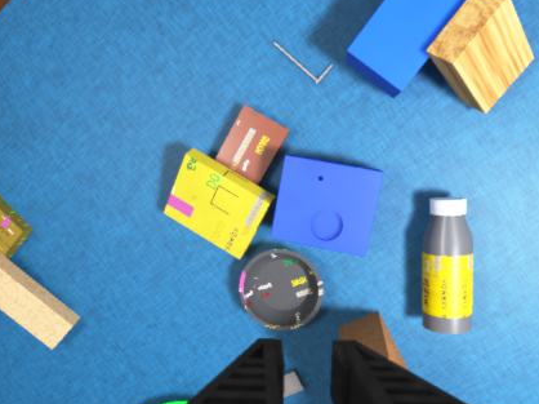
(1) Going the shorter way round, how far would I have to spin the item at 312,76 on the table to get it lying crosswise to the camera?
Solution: 42°
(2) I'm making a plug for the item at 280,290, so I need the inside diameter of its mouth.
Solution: 2.9 inches
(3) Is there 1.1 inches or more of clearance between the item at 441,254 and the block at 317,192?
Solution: Yep
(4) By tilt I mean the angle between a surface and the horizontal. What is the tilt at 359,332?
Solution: 90°
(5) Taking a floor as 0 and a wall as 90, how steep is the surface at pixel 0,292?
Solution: 10°
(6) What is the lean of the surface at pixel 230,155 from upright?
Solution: 90°
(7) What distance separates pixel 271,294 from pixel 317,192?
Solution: 5.1 inches
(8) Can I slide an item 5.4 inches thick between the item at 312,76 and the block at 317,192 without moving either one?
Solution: Nope
